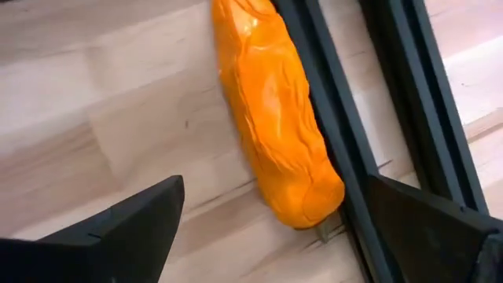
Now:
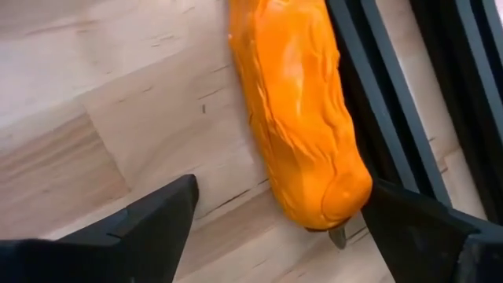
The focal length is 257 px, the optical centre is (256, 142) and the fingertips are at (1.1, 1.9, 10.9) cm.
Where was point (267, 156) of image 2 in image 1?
[255, 167]
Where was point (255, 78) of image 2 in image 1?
[242, 108]
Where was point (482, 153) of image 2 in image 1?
[431, 175]
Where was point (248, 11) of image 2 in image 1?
[234, 54]
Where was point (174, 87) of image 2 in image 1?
[166, 103]
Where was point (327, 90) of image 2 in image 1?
[300, 116]
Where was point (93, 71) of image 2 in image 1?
[97, 88]
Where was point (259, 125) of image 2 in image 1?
[248, 144]
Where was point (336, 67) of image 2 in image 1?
[307, 97]
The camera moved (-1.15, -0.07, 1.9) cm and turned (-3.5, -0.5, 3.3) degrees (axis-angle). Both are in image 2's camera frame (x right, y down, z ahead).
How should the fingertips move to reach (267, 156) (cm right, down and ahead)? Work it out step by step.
In image 1: (255, 167)
Lens distortion: small
Corrected for the turn = (255, 167) rotated by (3.5, 0.5, -3.3) degrees = (258, 151)
Shift in x = 258 − 267 = -9 px, too small to triangulate
Depth by eye ≈ 10.2 cm
Right of the camera = (x − centre x) × depth ÷ focal length = (267 − 256) × 10.2 ÷ 257 = 0.4 cm
Down from the camera = (y − centre y) × depth ÷ focal length = (156 − 142) × 10.2 ÷ 257 = 0.6 cm
Offset = (right, down, depth) − fingertips = (0.4, 0.6, 10.2) − (1.1, 1.9, 10.9) = (-0.7, -1.3, -0.7) cm
Between the fingers? maybe
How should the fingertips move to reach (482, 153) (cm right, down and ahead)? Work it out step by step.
In image 1: (431, 175)
Lens distortion: small
Corrected for the turn = (431, 175) rotated by (3.5, 0.5, -3.3) degrees = (435, 149)
Shift in x = 435 − 482 = -47 px
Pixels from centre = 435 − 256 = 179 px
Depth = (focal length × move right − pixels from centre × move ahead) ÷ shift = (257 × (-1.15) − 179 × 1.9) ÷ (-47) = (-295.55 − 340.1) ÷ (-47) = -635.65 ÷ (-47) = 13.5 cm
Right of the camera = (x − centre x) × depth ÷ focal length = (482 − 256) × 13.5 ÷ 257 = 11.9 cm
Down from the camera = (y − centre y) × depth ÷ focal length = (153 − 142) × 13.5 ÷ 257 = 0.6 cm
Offset = (right, down, depth) − fingertips = (11.9, 0.6, 13.5) − (1.1, 1.9, 10.9) = (10.8, -1.3, 2.6) cm
Between the fingers? no
